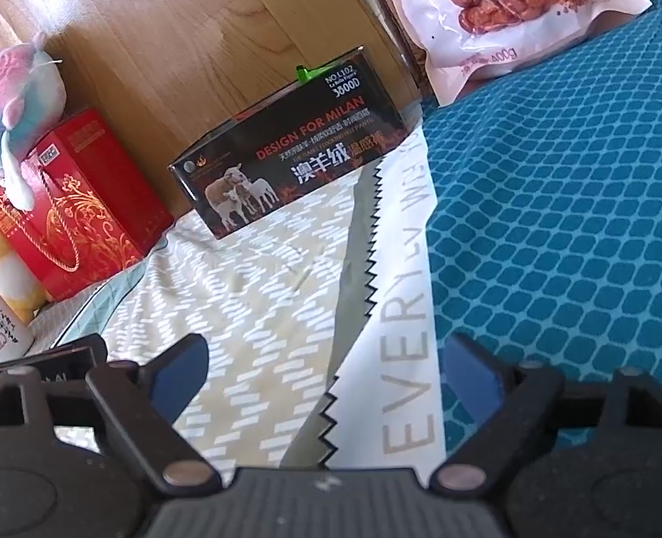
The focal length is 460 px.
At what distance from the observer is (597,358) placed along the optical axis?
0.420ft

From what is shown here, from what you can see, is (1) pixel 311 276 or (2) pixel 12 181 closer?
(1) pixel 311 276

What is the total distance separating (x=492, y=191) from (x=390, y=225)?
62 millimetres

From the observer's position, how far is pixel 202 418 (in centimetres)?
21.3

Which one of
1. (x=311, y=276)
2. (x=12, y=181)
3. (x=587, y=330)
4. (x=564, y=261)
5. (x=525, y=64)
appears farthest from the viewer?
(x=12, y=181)

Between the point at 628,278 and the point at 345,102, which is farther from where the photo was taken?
the point at 345,102

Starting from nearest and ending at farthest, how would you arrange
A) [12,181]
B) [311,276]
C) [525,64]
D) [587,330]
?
[587,330] < [311,276] < [525,64] < [12,181]

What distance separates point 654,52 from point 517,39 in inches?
4.50

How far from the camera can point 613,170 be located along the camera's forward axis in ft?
0.595

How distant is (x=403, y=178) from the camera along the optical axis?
0.304m

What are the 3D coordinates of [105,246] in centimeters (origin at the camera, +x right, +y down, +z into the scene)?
(-27.8, -2.4, 52.3)

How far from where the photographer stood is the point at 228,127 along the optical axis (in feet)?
1.190

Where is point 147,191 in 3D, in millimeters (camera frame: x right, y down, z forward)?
(-240, -98, 564)

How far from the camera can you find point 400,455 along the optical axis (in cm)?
14.6

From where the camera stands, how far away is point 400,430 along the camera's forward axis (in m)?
0.153

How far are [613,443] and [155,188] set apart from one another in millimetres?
610

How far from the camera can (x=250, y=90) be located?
0.502 m

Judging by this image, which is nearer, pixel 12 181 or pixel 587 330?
pixel 587 330

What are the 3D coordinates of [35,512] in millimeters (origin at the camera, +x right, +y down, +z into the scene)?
(-37, 32, 44)

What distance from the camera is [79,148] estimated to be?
0.474m

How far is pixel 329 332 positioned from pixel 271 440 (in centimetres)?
6.0

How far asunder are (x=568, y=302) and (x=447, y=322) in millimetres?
48

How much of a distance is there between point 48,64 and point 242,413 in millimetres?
492
